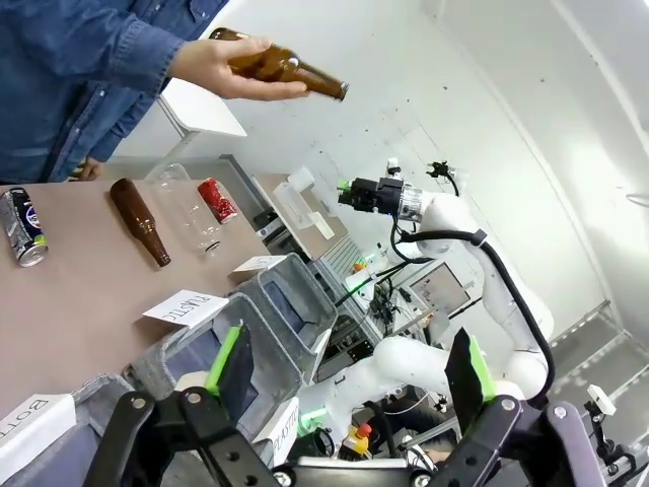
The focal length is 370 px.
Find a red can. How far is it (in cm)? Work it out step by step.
Location: (218, 199)
Edges: (203, 180), (228, 216)
Apparent span = √((228 - 203)² + (216 - 180)²) = 44 px
Actual span ≈ 12.4 cm
Depth = focal length × actual span / apparent span = 370 × 12.4 / 44 = 104.3 cm
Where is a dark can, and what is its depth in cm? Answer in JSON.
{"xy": [20, 228], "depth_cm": 39.0}
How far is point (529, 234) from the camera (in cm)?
295.2
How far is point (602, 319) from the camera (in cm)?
274.2
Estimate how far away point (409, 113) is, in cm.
306.4
